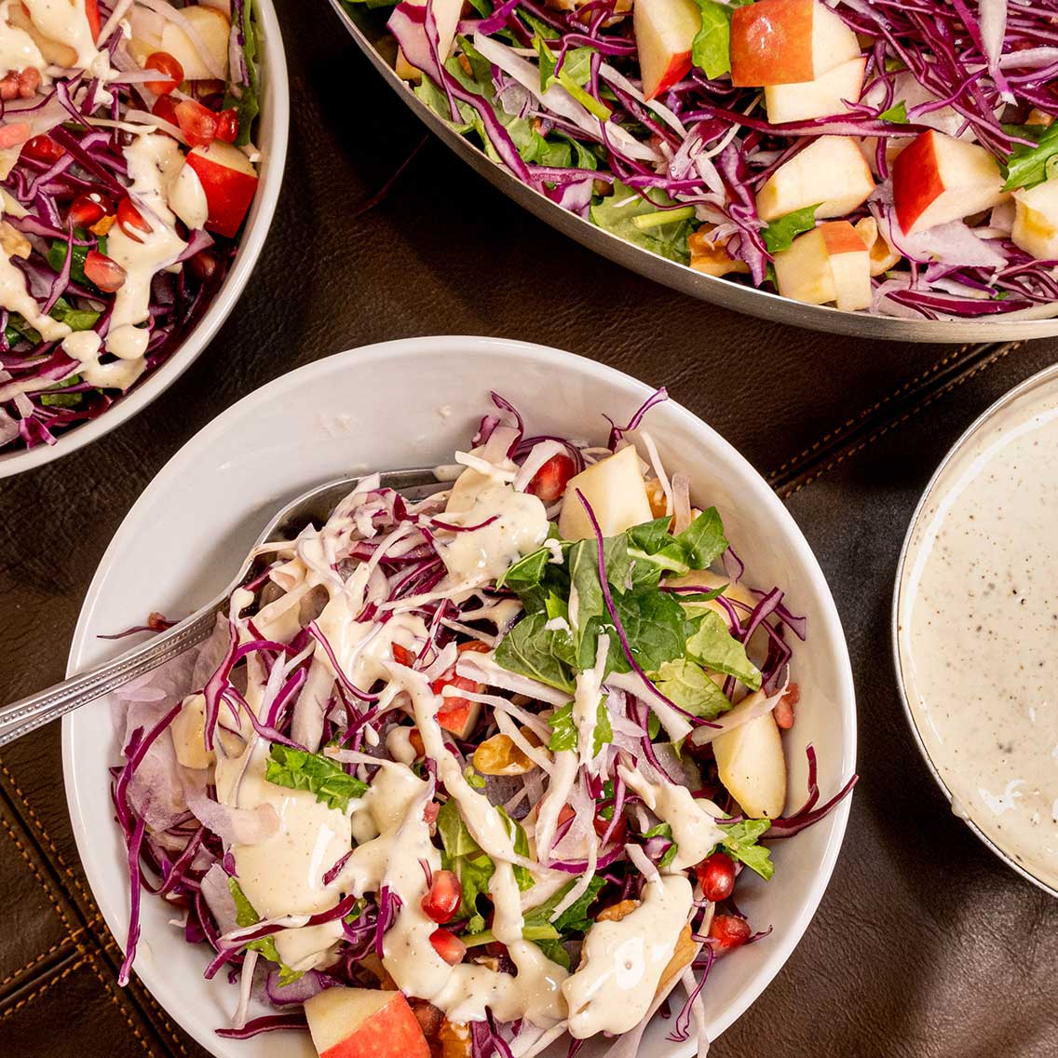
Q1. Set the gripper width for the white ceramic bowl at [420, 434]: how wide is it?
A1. 16.6cm

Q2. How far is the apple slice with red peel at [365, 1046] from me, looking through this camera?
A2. 31.7cm

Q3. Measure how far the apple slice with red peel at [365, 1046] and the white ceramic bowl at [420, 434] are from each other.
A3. 13.3cm

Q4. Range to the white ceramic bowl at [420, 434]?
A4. 35.0cm

